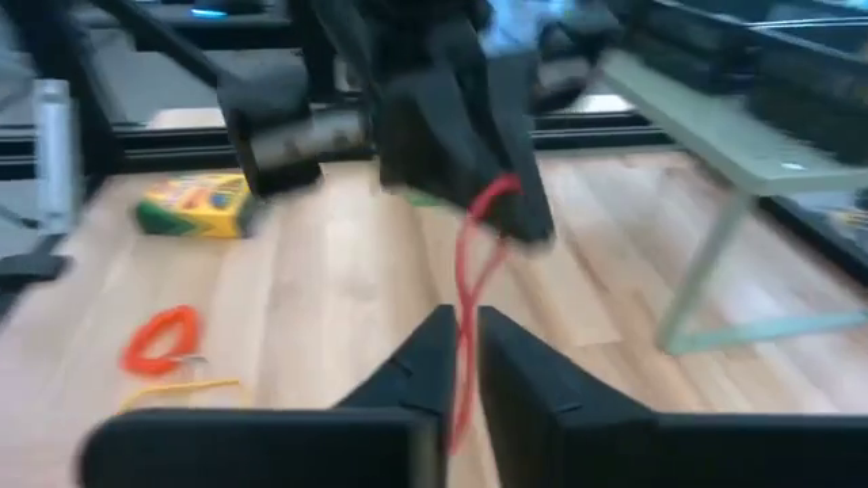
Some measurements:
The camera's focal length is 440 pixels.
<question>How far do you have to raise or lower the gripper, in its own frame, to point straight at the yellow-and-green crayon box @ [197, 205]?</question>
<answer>You'd move 5.3 centimetres down.</answer>
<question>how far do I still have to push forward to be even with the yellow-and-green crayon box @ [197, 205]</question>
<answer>Looks like 30.6 centimetres.</answer>
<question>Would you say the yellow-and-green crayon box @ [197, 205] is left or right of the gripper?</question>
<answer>Easy: left.</answer>
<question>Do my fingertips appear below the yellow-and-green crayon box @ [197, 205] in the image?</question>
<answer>Yes.</answer>
